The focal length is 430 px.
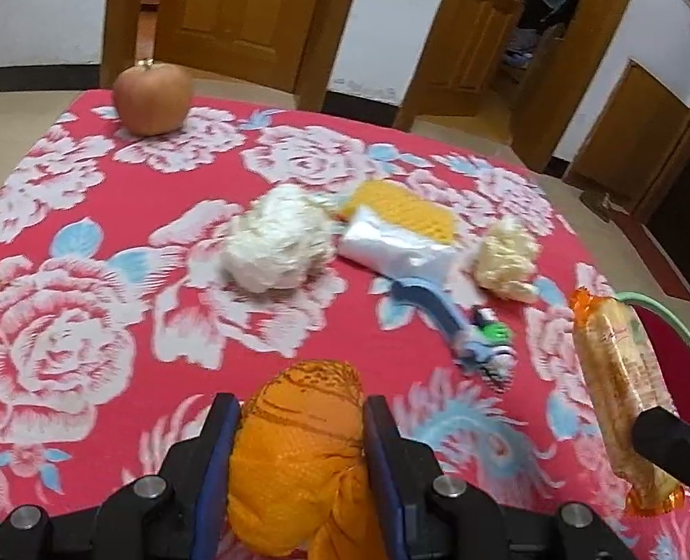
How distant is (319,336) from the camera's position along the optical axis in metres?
0.23

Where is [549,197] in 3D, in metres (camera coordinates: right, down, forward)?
(1.074, -0.437, 2.042)

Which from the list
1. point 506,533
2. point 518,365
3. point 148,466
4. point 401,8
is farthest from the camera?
point 401,8

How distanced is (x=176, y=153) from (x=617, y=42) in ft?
7.88

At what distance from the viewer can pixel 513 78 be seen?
325.1 cm

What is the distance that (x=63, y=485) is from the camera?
0.13 m

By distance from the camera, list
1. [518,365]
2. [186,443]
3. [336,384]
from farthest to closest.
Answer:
[518,365] > [336,384] > [186,443]

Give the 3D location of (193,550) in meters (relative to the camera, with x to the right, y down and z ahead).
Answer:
(-0.025, 0.047, 0.060)

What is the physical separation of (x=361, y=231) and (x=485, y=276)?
95mm

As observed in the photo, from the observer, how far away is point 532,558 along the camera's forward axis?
2.48 inches

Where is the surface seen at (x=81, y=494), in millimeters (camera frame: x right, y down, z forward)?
(-101, 84, 129)

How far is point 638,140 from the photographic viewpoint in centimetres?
210.2

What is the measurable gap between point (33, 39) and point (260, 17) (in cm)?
102.7

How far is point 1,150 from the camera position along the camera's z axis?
105.3cm

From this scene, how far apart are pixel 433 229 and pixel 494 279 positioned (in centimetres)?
6.1

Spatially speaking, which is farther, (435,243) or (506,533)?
(435,243)

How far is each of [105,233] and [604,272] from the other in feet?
6.38

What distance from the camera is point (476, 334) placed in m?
0.24

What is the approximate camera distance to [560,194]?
2.13 m

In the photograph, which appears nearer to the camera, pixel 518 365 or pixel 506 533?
pixel 506 533

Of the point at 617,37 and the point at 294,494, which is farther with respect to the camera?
the point at 617,37

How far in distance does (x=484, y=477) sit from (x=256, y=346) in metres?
0.14

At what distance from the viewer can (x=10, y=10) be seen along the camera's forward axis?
1.08 meters
